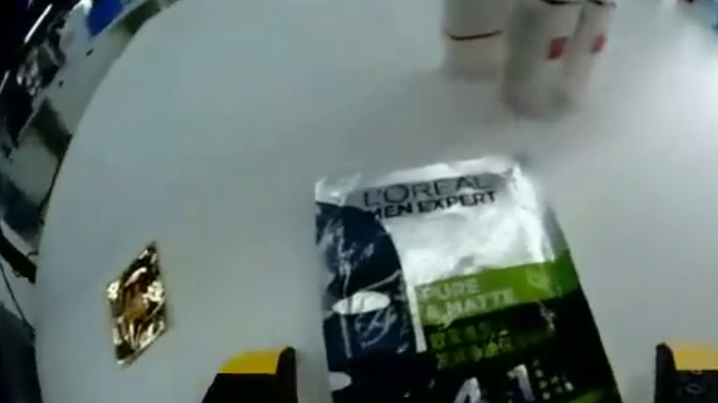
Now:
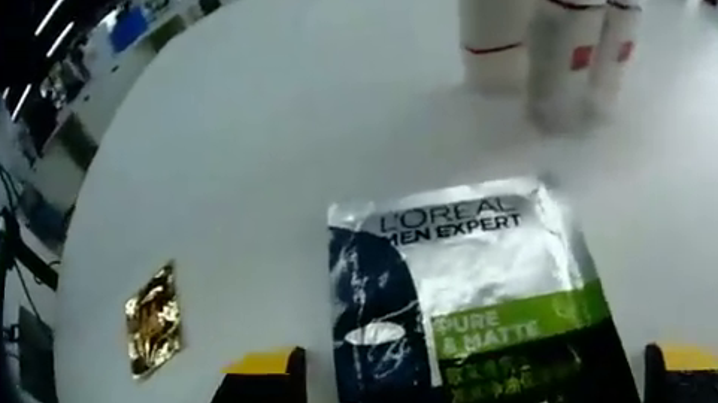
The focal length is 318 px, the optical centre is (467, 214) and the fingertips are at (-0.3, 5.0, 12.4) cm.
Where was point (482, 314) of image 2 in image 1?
[463, 282]
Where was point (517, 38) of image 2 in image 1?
[497, 27]
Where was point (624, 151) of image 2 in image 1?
[594, 136]
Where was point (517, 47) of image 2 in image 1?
[496, 35]
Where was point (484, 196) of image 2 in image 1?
[462, 174]
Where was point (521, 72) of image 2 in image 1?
[499, 59]
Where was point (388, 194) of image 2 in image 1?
[371, 172]
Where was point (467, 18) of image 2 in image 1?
[451, 7]
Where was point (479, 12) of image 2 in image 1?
[463, 3]
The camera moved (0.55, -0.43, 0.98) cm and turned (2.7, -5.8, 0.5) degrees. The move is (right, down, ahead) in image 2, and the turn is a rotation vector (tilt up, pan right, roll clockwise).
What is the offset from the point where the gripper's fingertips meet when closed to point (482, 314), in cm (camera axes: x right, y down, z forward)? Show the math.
Same point in image 1: (463, 282)
Lens distortion: too large to triangulate
Estimated depth ≈ 12.2 cm
Right of the camera ≈ 0.6 cm
Down from the camera ≈ 4.0 cm
From the fingertips = (right, down, depth) − fingertips = (0.6, 4.0, 12.2) − (-0.3, 5.0, 12.4) = (0.9, -1.0, -0.2) cm
Between the fingers? maybe
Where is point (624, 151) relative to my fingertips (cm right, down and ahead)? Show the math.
Same point in image 1: (594, 136)
Lens distortion: too large to triangulate
Estimated depth ≈ 17.8 cm
Right of the camera ≈ 9.8 cm
Down from the camera ≈ -4.0 cm
From the fingertips = (right, down, depth) − fingertips = (9.8, -4.0, 17.8) − (-0.3, 5.0, 12.4) = (10.1, -9.0, 5.4) cm
Between the fingers? no
